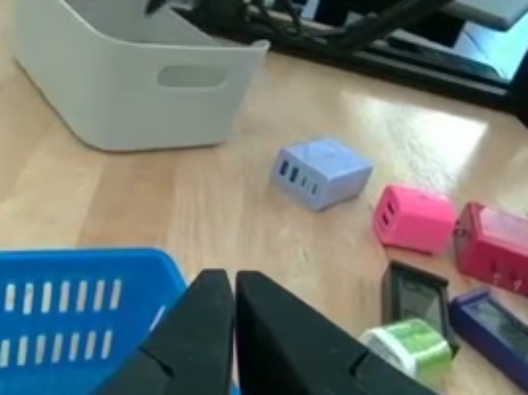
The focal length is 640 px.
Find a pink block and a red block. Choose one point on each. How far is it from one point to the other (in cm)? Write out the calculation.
Pink block: at (414, 216), depth ≈ 40.7 cm
Red block: at (503, 261), depth ≈ 40.1 cm
Offset in the image plane ≈ 6.1 cm
Depth offset = 40.7 − 40.1 = 0.6 cm
Straight-line distance = √(offset in the image plane² + depth offset²) = √(6.1² + 0.6²) = 6.1 cm
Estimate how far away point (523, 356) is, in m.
0.333
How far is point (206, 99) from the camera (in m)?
0.456
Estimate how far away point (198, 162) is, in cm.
46.1
